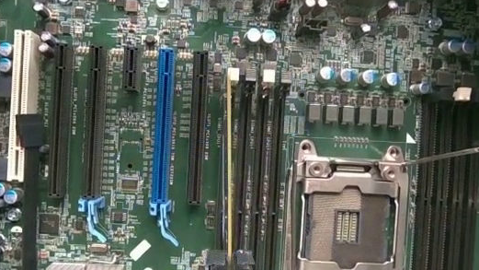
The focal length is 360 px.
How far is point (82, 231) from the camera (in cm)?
22.0
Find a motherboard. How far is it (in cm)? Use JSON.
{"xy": [215, 119], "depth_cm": 22.1}
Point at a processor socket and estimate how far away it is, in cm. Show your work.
Location: (346, 205)
Endpoints: (286, 222), (406, 226)
Span in the image = √((406 - 286)² + (226 - 222)²) = 120 px
True span ≈ 7.6 cm
Depth = focal length · true span / span in the image = 360 · 7.6 / 120 = 22.8 cm
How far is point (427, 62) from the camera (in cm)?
22.6
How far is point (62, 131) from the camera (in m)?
0.215
